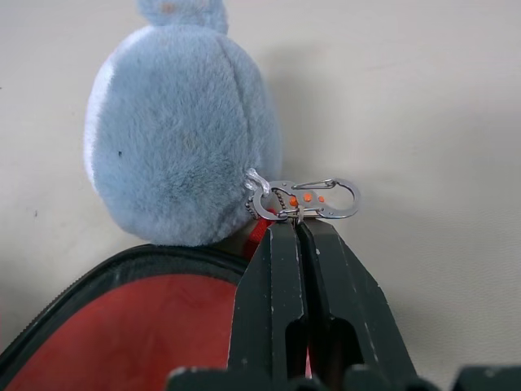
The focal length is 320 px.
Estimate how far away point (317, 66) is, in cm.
15.0
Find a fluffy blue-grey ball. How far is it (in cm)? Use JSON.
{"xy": [181, 118], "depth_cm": 9.5}
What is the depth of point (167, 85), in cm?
9.4
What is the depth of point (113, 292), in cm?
13.0
